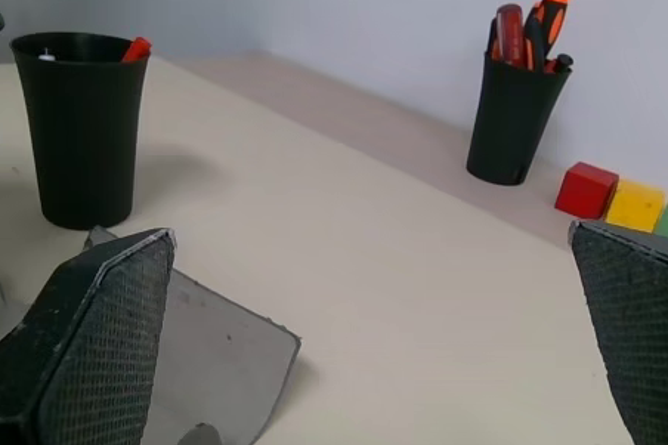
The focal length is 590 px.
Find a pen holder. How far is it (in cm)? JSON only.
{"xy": [501, 158], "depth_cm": 55.9}
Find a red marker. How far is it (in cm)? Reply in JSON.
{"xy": [139, 48], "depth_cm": 37.6}
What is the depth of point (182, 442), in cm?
21.6
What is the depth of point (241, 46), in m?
0.928
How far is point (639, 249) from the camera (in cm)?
7.9
